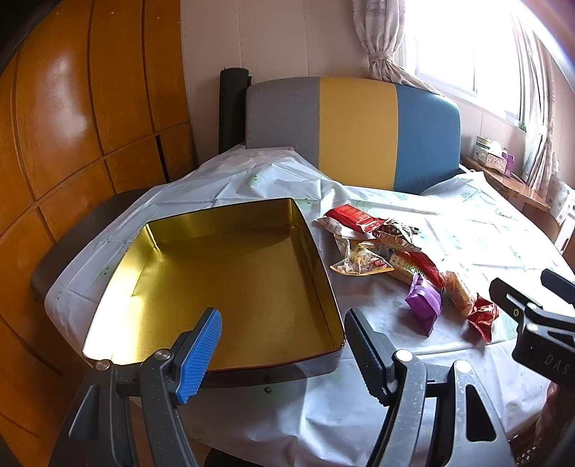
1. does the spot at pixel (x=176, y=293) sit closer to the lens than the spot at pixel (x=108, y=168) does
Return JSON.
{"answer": true}
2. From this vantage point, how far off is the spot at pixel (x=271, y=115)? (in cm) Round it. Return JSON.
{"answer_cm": 94}
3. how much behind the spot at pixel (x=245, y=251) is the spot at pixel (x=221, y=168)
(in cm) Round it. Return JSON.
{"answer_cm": 38}
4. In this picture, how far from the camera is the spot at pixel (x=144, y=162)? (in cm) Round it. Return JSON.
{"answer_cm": 93}
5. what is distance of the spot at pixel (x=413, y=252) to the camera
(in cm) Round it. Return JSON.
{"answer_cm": 28}
